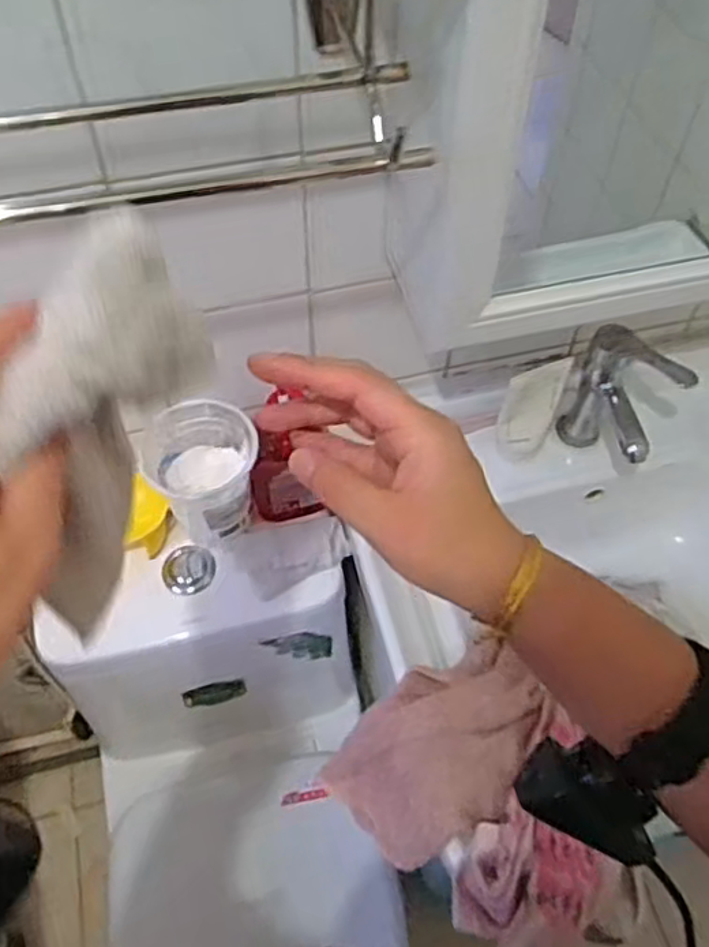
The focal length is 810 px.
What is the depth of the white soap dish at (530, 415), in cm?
91.2
